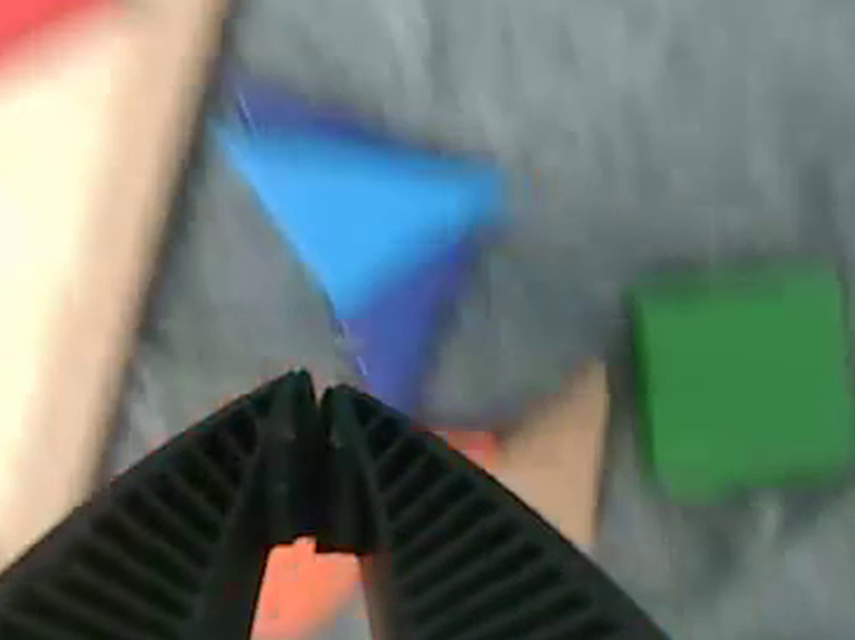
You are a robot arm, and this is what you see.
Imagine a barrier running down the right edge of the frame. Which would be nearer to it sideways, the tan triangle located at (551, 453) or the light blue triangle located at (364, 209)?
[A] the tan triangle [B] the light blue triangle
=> [A] the tan triangle
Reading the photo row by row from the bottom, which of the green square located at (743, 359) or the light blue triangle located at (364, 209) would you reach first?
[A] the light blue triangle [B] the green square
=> [B] the green square
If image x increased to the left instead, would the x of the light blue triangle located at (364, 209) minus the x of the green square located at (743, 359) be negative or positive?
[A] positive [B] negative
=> [A] positive
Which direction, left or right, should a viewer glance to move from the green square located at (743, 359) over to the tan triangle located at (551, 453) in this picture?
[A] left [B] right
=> [A] left
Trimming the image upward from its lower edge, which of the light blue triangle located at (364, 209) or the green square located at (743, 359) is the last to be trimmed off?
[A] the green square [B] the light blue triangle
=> [B] the light blue triangle
